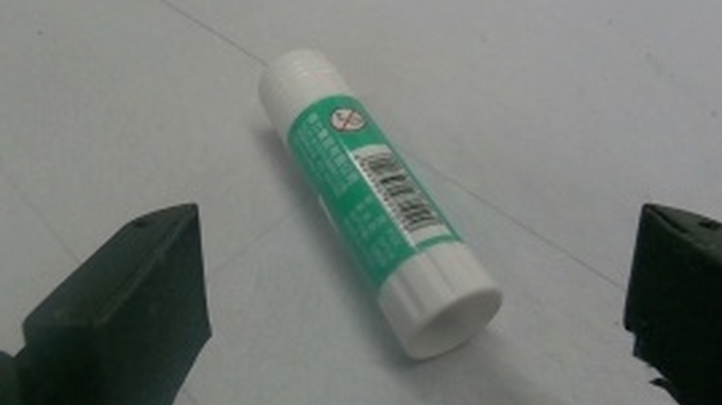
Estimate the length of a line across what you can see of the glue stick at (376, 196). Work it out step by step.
Physical size ≈ 2.3 cm
Edges: (334, 222), (413, 175)
Apparent size = sqrt((413 - 334)^2 + (222 - 175)^2) = 92 px
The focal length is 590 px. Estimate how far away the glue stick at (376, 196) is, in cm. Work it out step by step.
Depth = focal length * physical size / apparent size = 590 * 2.3 / 92 = 14.8 cm
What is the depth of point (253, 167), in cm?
18.4
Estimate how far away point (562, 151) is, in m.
0.178
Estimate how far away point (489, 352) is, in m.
0.141
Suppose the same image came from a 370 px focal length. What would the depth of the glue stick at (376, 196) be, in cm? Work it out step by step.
Depth = focal length * physical size / apparent size = 370 * 2.3 / 92 = 9.2 cm
